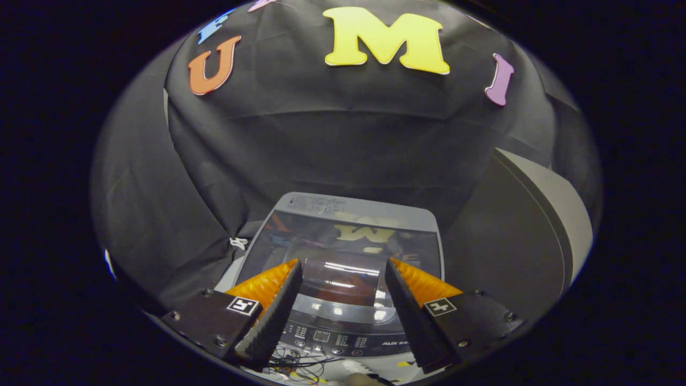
the point at column 400, row 179 depth estimate - 624 millimeters.
which nearer the point at column 202, row 217 vs the point at column 428, row 136 - The point at column 428, row 136.
Euclidean the point at column 413, row 287–the point at column 253, row 263 - 295 millimeters.
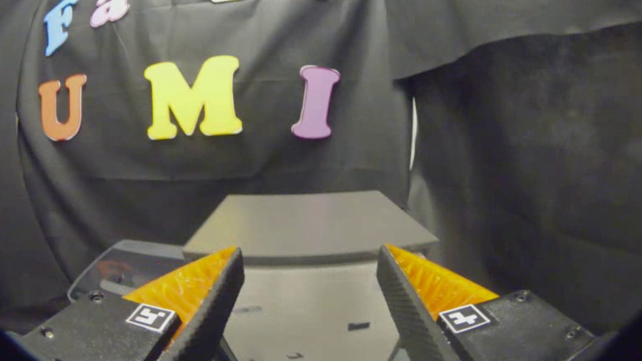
the point at column 250, row 1 depth estimate - 719 millimeters.
Euclidean the point at column 149, row 234–the point at column 181, row 164 - 393 millimeters.
